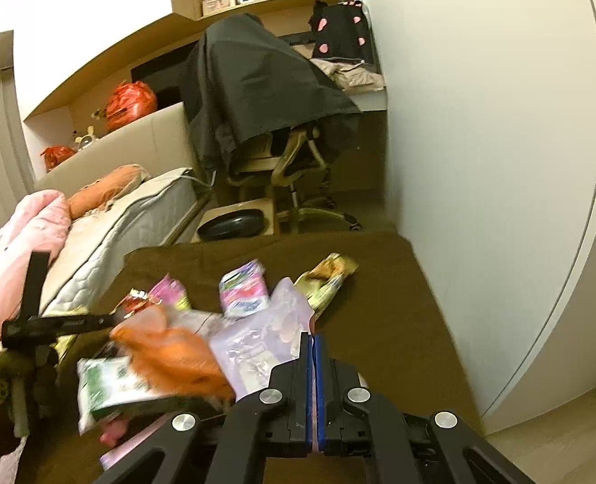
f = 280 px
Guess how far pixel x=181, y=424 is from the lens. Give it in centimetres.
It's 5.8 centimetres away.
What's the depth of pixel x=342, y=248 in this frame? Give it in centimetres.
Around 44.6 centimetres.
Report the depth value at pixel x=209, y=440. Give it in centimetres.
I'd estimate 5.9 centimetres.
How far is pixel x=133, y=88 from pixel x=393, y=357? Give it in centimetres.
My estimate is 174.5 centimetres.
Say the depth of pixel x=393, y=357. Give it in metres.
0.265 metres, roughly.
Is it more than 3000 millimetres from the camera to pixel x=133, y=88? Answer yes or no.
No.
